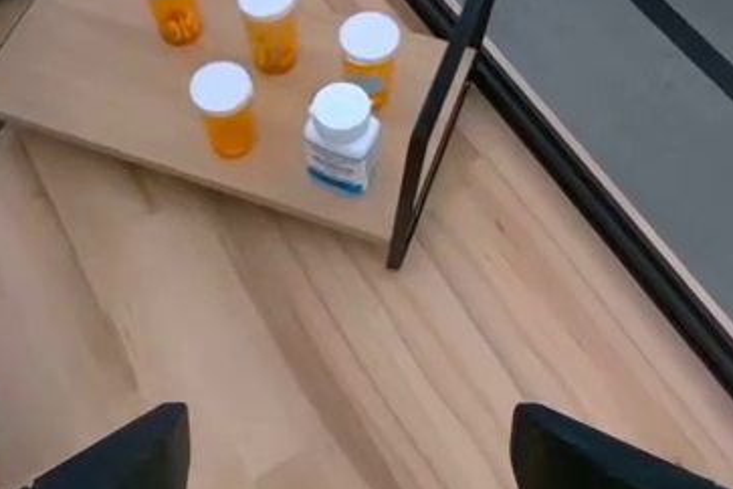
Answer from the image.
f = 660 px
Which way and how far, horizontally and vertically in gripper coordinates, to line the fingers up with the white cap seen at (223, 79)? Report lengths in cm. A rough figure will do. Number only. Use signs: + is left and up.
(+6, +5)
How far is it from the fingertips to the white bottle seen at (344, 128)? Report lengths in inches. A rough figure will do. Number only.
14
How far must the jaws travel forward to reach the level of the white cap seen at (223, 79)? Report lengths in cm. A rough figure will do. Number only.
41
